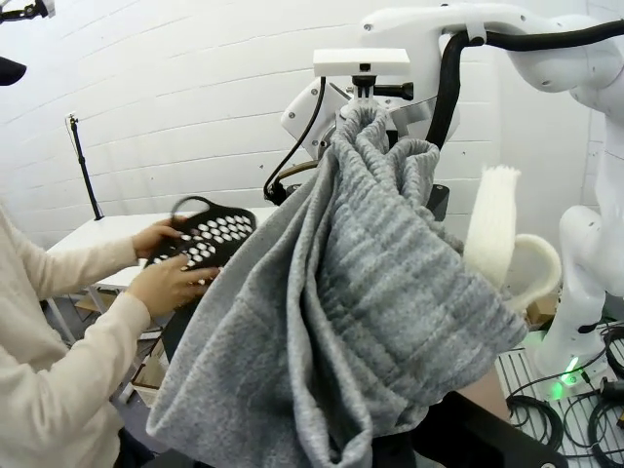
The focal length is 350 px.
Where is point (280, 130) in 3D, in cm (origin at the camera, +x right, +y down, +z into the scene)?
(-14.9, -53.3, 166.3)

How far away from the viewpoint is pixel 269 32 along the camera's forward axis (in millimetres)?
1480

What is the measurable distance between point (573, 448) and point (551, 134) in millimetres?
1499

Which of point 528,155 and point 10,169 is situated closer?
point 528,155

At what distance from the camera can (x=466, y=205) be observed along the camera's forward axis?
169.7 cm

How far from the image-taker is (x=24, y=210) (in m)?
2.183

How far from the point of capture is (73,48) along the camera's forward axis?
1553 mm

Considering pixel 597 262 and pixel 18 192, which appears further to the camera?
pixel 18 192

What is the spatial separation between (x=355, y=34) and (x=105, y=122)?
1.481 metres

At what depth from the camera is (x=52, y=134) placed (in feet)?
6.025

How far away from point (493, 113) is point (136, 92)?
186.4 centimetres

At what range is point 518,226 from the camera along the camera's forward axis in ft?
5.490

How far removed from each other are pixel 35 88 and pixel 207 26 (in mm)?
1354

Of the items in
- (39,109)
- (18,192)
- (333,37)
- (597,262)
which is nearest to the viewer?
(597,262)

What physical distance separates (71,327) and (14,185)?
1.243m

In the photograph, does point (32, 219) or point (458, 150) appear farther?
point (32, 219)

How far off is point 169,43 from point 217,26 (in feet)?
0.923

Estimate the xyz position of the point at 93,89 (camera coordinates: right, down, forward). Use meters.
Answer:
(-1.288, -0.889, 1.675)

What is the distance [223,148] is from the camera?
5.705ft

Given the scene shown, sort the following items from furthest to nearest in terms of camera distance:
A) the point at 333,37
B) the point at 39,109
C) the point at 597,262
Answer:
the point at 39,109 > the point at 333,37 > the point at 597,262

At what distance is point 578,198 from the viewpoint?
153.8 cm

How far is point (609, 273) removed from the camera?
18.89 inches

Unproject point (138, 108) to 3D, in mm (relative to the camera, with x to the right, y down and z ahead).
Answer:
(-955, -726, 1709)
